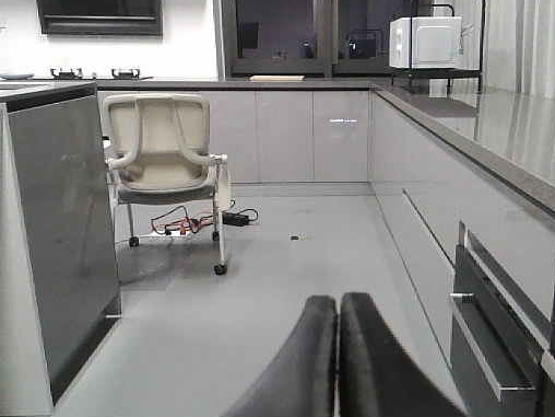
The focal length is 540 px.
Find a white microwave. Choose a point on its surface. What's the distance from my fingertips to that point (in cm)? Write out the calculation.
Where the fingertips would meet: pixel (337, 333), depth ≈ 12.0 cm
White microwave: pixel (435, 37), depth ≈ 270.0 cm
Forward = object depth - fingertip depth = 270.0 - 12.0 = 258.0 cm
Right of the fingertips ≈ 49.3 cm
Down from the fingertips ≈ -83.0 cm
Straight-line distance = √(forward² + right² + down²) = √(258.0² + 49.3² + (-83.0)²) = 275.5 cm
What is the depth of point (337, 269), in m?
2.60
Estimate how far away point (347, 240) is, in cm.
301.4
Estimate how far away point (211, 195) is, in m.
2.58
